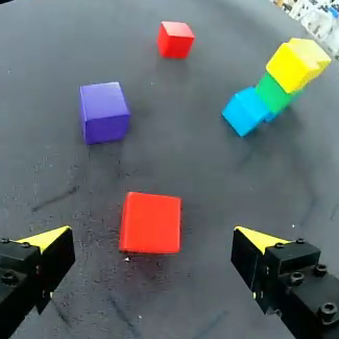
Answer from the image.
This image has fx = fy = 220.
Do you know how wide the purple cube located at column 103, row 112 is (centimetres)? 3.0 centimetres
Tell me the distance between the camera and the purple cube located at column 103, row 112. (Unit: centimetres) 13.2 centimetres
